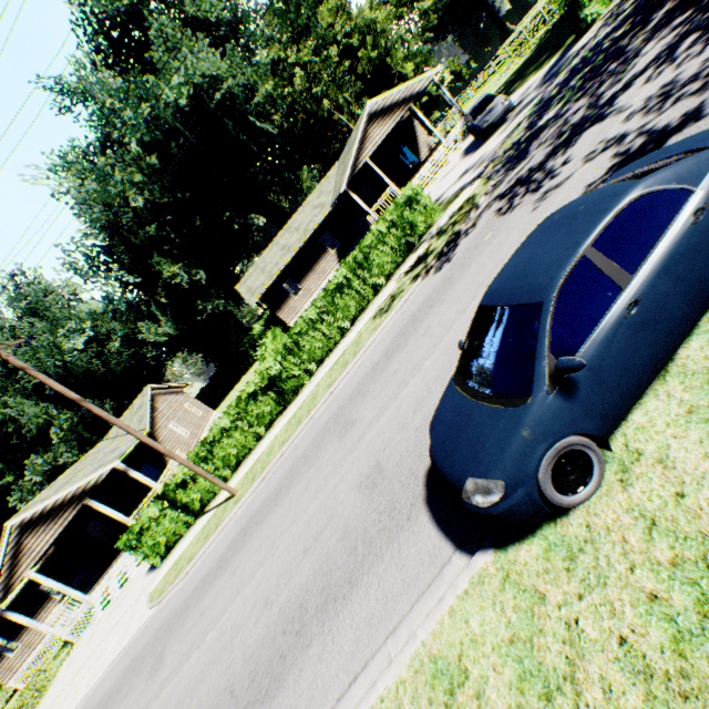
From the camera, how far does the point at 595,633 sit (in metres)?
2.81

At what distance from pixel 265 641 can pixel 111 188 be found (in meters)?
42.9

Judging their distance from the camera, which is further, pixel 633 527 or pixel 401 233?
pixel 401 233

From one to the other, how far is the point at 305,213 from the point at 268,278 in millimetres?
7689

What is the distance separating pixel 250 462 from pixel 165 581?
17.0ft

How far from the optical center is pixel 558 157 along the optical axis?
9844 millimetres

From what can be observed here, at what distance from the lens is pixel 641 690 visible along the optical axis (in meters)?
2.43

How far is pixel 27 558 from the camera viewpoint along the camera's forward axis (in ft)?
62.1

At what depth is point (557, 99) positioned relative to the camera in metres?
13.5

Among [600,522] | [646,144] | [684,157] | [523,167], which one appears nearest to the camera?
[600,522]

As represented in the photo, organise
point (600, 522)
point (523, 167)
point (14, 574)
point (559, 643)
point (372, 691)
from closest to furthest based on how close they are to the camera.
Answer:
point (559, 643) < point (600, 522) < point (372, 691) < point (523, 167) < point (14, 574)

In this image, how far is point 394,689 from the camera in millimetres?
3801

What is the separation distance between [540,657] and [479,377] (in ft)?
8.57

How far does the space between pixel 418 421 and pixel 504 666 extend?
409 centimetres

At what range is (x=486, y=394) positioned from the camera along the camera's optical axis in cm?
402

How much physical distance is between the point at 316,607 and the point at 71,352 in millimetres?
53148

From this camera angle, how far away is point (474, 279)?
29.9 feet

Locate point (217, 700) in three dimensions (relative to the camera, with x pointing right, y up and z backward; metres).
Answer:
(-2.44, -6.18, -6.32)

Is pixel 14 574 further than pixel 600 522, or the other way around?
pixel 14 574

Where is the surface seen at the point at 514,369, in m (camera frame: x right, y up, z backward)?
(1.65, -0.15, -3.66)

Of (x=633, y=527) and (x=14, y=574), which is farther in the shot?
(x=14, y=574)

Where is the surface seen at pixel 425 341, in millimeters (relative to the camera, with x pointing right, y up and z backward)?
(1824, 325, -9047)

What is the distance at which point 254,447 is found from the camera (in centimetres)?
1658
